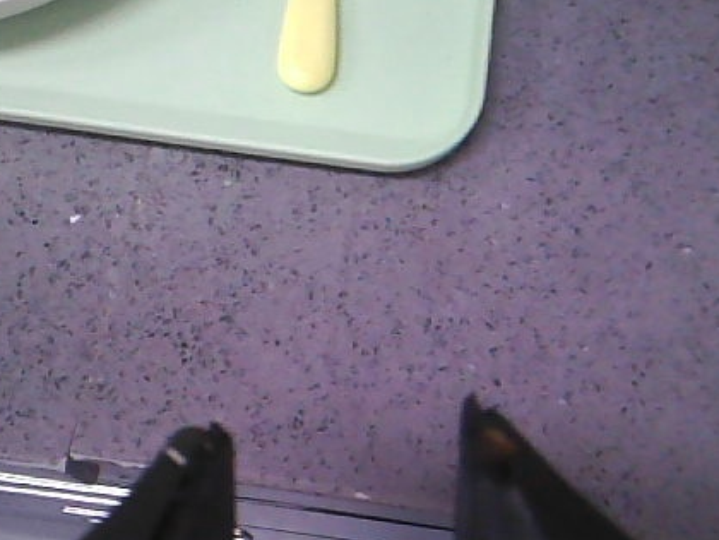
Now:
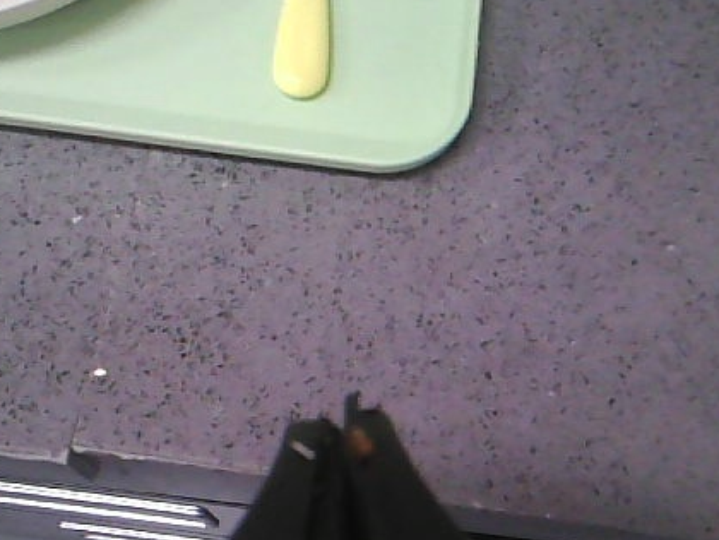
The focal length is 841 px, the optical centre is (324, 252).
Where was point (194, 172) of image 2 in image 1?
[196, 169]
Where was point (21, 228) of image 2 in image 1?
[18, 228]
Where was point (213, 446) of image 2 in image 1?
hidden
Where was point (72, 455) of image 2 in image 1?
[71, 462]
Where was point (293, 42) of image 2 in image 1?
[298, 33]
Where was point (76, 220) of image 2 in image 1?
[74, 219]
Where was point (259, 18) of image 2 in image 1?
[263, 7]
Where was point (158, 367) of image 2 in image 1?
[158, 373]
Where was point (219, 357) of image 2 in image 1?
[221, 362]
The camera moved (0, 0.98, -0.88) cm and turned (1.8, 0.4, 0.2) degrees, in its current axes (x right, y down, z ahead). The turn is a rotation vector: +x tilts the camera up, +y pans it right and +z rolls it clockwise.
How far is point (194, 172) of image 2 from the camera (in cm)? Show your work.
In image 1: (196, 169)
Lens distortion: small
With the camera's turn undone = (196, 169) rotated by (-1.8, -0.4, -0.2) degrees = (190, 196)
Parallax in y = 196 - 172 = 24 px
Pixels from centre = 196 - 252 = -56 px
Depth = (focal length · move down - pixels from centre · move ahead) / parallax = (841 · 0.98 - (-56) · (-0.88)) / 24 = (824.18 - 49.28) / 24 = 774.9 / 24 = 32.3 cm
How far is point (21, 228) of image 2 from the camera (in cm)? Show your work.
In image 1: (18, 228)
Lens distortion: small
With the camera's turn undone = (18, 228) rotated by (-1.8, -0.4, -0.2) degrees = (11, 255)
Parallax in y = 255 - 228 = 27 px
Pixels from centre = 255 - 252 = 3 px
Depth = (focal length · move down - pixels from centre · move ahead) / parallax = (841 · 0.98 - 3 · (-0.88)) / 27 = (824.18 - (-2.64)) / 27 = 826.82 / 27 = 30.6 cm
